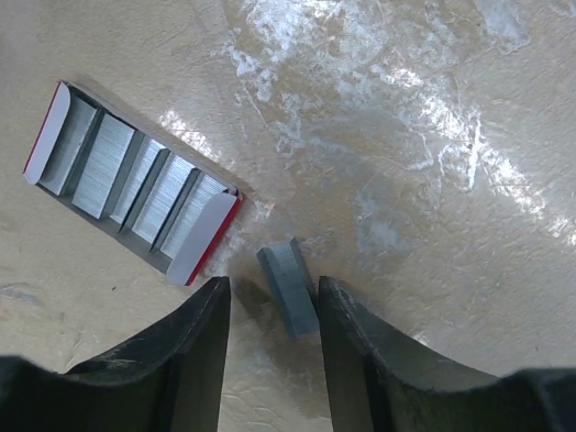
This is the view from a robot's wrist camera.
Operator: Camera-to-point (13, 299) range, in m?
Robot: 0.178 m
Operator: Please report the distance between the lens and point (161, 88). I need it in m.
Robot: 0.148 m
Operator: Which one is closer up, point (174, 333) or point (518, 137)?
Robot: point (174, 333)
